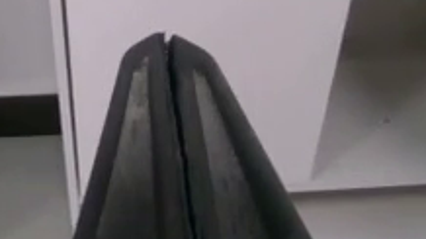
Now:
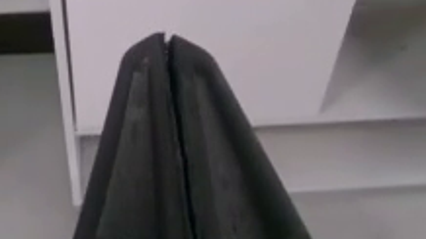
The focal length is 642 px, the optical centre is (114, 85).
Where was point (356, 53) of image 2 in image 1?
[344, 123]
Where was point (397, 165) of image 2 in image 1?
[391, 235]
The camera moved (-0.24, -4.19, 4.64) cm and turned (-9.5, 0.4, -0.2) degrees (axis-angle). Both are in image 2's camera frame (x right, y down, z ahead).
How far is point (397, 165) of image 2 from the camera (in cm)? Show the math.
Match in image 1: (391, 235)
Lens distortion: small
Without the rotation = (391, 235) rotated by (9.5, -0.4, 0.2) degrees = (379, 127)
Parallax in y = 127 - 165 = -38 px
Pixels from centre = 127 - 85 = 42 px
Depth = (focal length × move down - pixels from centre × move ahead) / parallax = (642 × (-4.19) - 42 × 4.64) / (-38) = (-2689.98 - 194.88) / (-38) = -2884.86 / (-38) = 75.9 cm
